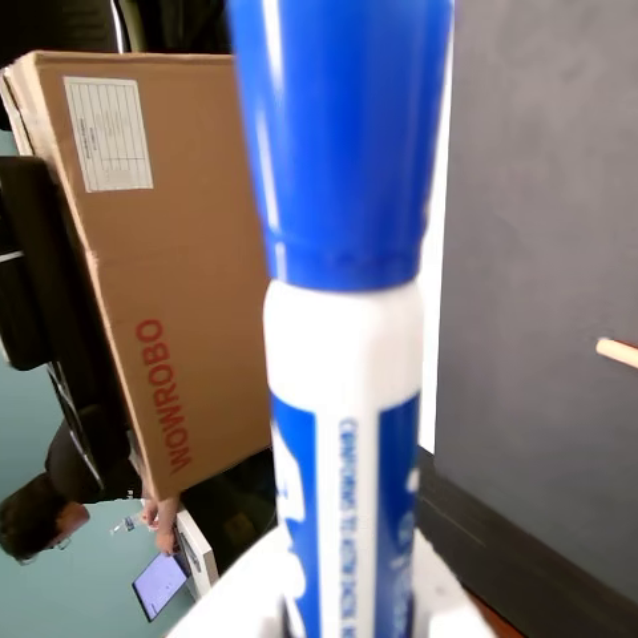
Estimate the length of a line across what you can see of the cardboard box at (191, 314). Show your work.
True size ≈ 39.6 cm
Edge pixels: (109, 55), (238, 460)
Size in pixels = √((238 − 109)² + (460 − 55)²) = 425 px
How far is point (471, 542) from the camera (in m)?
0.419
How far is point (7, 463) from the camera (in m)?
2.295
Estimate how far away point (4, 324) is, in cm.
36.6
